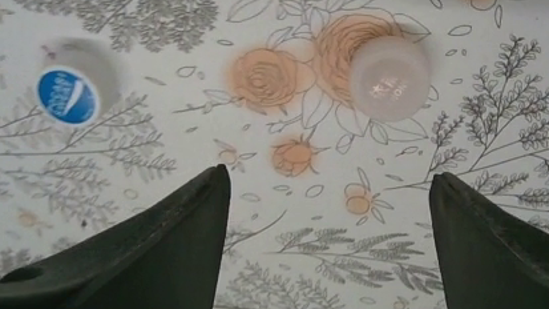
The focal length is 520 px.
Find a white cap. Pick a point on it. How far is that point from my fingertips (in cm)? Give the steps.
Where the fingertips would meet: at (328, 181), depth: about 14.9 cm
White cap: at (390, 68), depth: about 20.2 cm
Forward = object depth - fingertip depth = 20.2 - 14.9 = 5.3 cm
Right of the fingertips: about 2.3 cm
Down from the fingertips: about -3.7 cm
Distance = sqrt(forward^2 + right^2 + down^2) = sqrt(5.3^2 + 2.3^2 + (-3.7)^2) = 6.9 cm
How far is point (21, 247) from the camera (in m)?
0.276
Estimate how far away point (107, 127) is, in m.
0.236
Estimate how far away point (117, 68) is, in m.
0.222
